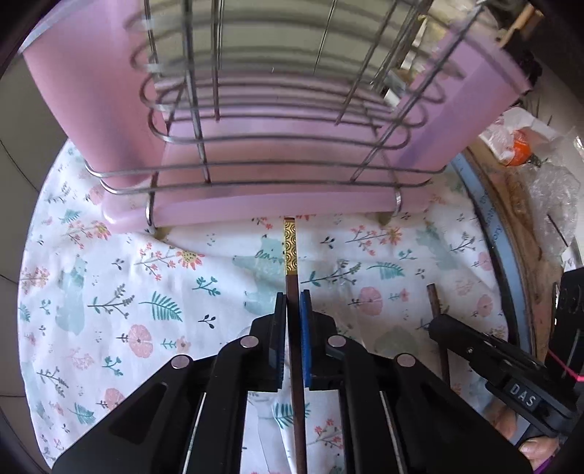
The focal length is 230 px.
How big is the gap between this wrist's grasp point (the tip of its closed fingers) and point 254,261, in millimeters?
37

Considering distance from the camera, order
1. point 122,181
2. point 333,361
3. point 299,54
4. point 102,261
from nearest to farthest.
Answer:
point 333,361 → point 122,181 → point 102,261 → point 299,54

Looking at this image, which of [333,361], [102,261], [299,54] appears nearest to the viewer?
[333,361]

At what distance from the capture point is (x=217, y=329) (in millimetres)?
127

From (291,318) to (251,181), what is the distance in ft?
0.272

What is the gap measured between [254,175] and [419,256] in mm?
154

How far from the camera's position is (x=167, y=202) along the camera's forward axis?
120mm

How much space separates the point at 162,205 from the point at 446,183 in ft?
0.932

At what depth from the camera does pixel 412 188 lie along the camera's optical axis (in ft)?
0.520

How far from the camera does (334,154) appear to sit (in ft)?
0.504

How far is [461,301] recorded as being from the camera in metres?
0.163

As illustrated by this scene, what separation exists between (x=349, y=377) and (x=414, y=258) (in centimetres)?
14.8

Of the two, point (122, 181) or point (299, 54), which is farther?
point (299, 54)

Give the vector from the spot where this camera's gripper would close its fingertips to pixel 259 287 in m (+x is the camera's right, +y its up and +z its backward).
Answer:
(-0.021, 0.004, -0.010)

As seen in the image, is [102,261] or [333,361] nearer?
[333,361]

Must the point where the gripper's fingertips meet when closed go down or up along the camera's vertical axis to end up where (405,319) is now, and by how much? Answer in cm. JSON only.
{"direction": "down", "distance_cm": 2.7}

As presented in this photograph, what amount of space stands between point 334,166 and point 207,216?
9.0 centimetres

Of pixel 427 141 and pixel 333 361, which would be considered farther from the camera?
pixel 427 141

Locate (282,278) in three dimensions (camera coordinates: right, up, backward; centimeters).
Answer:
(-0.7, -2.4, -14.5)

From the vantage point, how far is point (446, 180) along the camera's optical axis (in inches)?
8.63

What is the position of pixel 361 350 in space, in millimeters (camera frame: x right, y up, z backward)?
(25, -41, -73)

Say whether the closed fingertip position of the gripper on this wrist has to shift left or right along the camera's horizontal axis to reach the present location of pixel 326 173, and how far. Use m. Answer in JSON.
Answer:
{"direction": "right", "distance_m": 0.023}

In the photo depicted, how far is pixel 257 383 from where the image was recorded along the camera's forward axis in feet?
0.220

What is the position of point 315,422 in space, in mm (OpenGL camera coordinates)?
(15, -117, -108)

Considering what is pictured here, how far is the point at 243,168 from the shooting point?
134 mm

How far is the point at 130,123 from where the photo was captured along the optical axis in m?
0.077
